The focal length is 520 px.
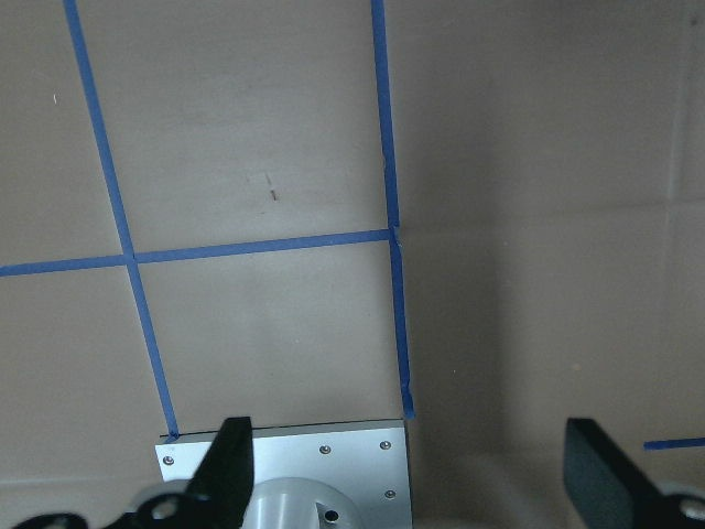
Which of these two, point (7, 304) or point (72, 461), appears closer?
point (7, 304)

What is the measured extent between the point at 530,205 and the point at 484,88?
10.7 centimetres

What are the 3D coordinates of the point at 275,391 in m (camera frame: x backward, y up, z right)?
(-0.509, -0.127, -0.085)

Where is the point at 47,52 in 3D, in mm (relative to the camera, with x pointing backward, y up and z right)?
(-409, 168, -251)

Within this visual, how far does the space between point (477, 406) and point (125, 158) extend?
398 millimetres

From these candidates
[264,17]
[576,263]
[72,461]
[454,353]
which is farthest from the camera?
[72,461]

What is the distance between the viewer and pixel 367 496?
52.5cm

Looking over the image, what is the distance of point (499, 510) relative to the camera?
55.1 cm

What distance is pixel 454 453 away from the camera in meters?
0.530

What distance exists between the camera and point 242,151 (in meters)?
0.434

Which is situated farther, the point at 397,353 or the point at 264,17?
the point at 397,353

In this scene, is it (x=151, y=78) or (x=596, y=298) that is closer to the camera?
(x=151, y=78)

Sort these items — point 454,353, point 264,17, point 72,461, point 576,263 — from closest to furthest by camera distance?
point 264,17, point 576,263, point 454,353, point 72,461

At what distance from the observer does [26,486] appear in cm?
55.2

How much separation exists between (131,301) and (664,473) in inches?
22.15

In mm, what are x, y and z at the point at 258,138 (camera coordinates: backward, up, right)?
(-430, 104, -86)

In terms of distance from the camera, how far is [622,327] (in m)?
0.482

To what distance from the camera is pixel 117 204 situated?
45.0 cm

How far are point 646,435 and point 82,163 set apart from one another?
0.593 metres

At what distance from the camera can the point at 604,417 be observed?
1.684ft

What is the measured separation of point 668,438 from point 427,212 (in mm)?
343

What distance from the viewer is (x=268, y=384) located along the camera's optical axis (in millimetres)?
506

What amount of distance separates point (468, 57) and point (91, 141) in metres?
0.318
